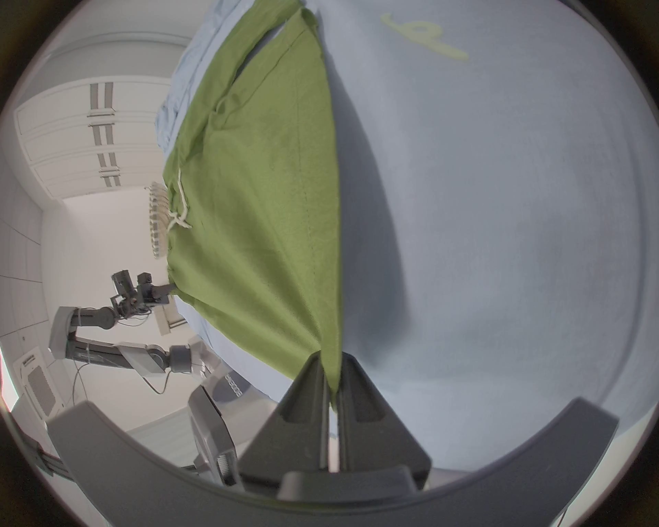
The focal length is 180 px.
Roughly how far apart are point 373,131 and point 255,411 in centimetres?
29.7

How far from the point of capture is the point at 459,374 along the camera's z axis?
0.062 m

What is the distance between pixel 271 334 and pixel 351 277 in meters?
0.084

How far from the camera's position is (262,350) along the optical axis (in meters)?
0.145

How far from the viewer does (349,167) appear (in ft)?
0.262

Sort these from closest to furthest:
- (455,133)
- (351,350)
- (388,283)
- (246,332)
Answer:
(455,133) → (388,283) → (351,350) → (246,332)

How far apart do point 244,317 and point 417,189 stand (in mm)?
161

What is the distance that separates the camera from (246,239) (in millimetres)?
132

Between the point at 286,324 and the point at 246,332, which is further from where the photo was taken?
the point at 246,332

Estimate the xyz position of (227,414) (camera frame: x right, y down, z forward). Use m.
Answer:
(-0.136, 0.201, 0.171)

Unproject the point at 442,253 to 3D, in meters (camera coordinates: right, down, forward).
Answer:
(0.043, -0.004, 0.060)

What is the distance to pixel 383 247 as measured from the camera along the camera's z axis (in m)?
0.077

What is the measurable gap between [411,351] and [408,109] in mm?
107

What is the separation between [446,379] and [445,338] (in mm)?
24

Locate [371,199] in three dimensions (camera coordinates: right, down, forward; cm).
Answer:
(1.9, -2.9, 7.6)

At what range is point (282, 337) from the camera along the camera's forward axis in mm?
121

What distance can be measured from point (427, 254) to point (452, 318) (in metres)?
0.028

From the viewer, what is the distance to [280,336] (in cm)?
12.2

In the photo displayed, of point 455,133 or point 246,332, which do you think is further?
point 246,332

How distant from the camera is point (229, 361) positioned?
260mm

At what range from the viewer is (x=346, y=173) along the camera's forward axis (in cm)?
8.1

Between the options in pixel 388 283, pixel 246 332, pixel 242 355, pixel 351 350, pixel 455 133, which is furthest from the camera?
pixel 242 355
